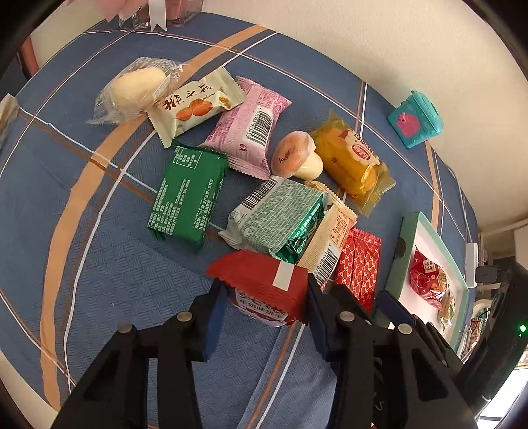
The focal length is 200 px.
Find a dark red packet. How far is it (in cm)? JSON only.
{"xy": [264, 280], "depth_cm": 9.8}
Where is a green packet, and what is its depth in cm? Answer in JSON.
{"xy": [185, 195], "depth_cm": 13.3}
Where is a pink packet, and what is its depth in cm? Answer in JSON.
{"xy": [251, 122], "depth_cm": 15.1}
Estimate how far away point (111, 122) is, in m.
0.13
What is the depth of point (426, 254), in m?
0.24
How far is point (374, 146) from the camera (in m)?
0.24
